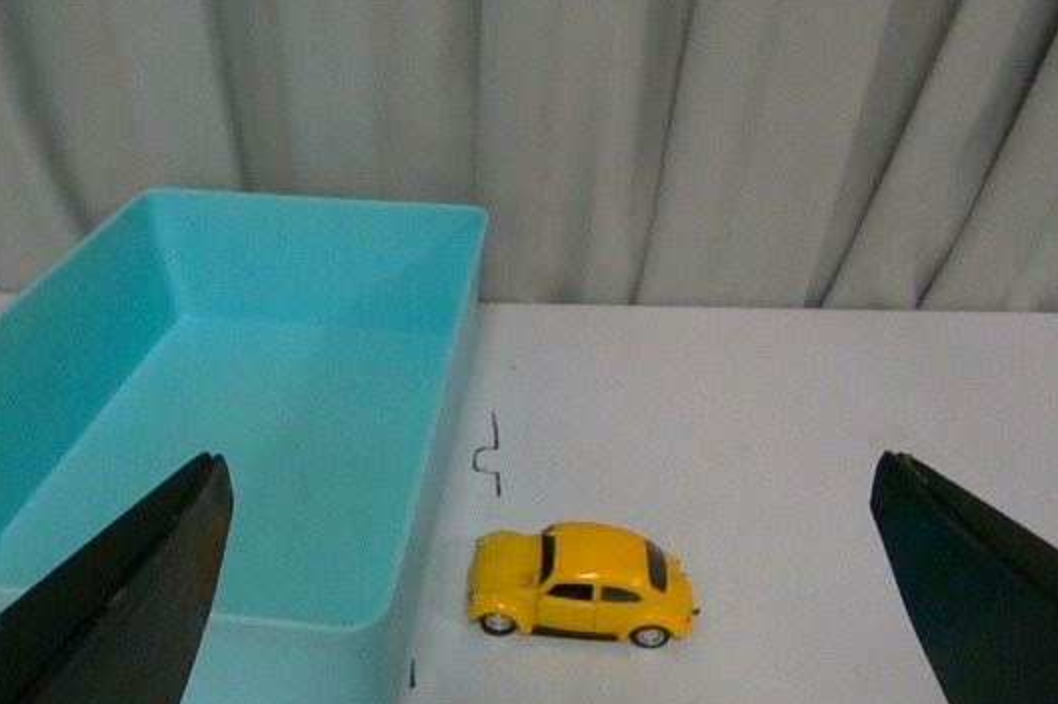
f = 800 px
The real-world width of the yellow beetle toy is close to 0.050 m.
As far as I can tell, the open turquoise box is 0.514 m from the camera.
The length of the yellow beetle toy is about 0.104 m.
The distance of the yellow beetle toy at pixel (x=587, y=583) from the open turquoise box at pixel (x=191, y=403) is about 0.287 m.
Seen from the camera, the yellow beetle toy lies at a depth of 0.355 m.
